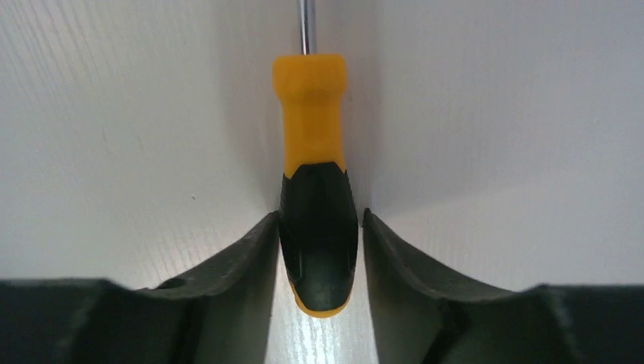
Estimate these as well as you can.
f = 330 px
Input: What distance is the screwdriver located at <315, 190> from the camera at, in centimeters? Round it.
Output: 12 centimeters
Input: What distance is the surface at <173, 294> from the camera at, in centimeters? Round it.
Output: 6 centimeters
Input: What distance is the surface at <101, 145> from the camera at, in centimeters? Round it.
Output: 14 centimeters
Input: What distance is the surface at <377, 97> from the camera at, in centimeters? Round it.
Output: 13 centimeters
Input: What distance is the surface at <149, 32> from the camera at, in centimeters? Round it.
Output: 12 centimeters
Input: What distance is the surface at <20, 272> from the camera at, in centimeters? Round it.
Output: 16 centimeters
